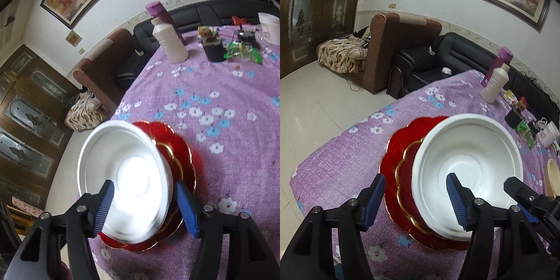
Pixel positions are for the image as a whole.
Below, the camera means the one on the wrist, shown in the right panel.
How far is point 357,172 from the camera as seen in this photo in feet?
0.551

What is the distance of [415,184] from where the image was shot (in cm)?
12.3

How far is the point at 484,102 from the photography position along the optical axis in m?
0.425

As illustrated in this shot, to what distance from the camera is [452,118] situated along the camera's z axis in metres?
0.146

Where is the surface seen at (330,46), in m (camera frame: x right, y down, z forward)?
(-1.340, -1.427, 1.291)

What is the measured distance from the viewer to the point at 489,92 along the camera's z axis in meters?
0.400

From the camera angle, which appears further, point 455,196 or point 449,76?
point 449,76

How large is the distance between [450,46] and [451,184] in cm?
165.4

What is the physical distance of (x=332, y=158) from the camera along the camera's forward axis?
0.549 ft

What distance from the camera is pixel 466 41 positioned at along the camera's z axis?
118.8cm

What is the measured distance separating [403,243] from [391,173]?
0.319 ft

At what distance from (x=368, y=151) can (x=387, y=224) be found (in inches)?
4.34

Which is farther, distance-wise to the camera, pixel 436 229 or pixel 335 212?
pixel 436 229

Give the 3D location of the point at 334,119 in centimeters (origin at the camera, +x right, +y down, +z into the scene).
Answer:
(-83.1, -20.0, 109.9)

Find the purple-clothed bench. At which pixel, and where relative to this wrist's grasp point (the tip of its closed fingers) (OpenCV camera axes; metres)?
(340, 163), offset (-0.111, -0.001, 0.037)

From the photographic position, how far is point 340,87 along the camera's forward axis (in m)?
1.358

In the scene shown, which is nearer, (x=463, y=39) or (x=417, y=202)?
(x=417, y=202)

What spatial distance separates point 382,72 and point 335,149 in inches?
51.40
